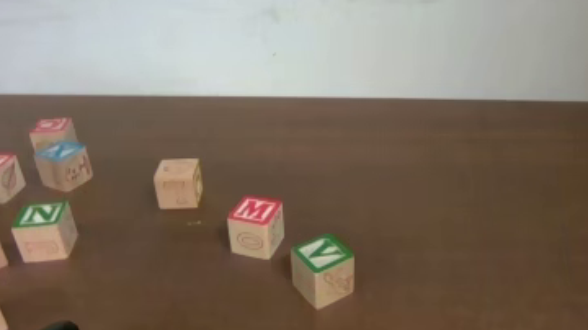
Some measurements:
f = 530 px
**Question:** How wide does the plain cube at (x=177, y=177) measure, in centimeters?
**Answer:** Roughly 3.5 centimeters.

